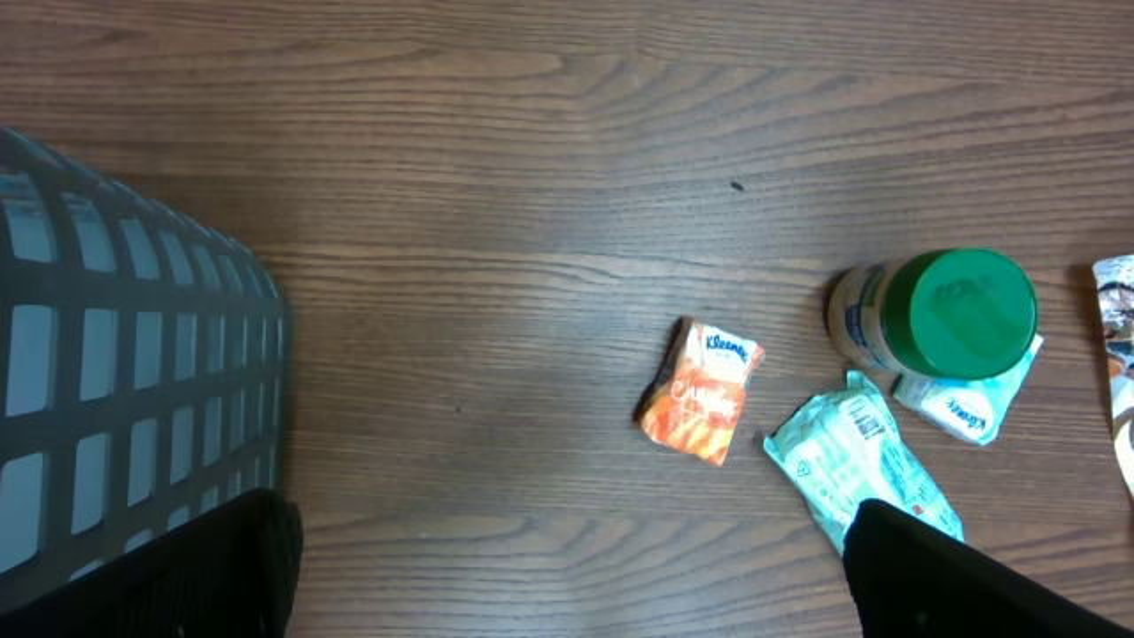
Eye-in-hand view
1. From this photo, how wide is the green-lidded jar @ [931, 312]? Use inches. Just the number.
2.4
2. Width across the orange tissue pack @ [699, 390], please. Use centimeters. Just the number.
5.0
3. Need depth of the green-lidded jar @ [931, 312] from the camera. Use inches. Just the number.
10.9
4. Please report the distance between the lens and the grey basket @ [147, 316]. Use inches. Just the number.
7.6
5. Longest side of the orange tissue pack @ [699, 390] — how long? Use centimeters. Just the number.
7.2
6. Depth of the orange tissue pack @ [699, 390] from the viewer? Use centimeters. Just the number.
32.6
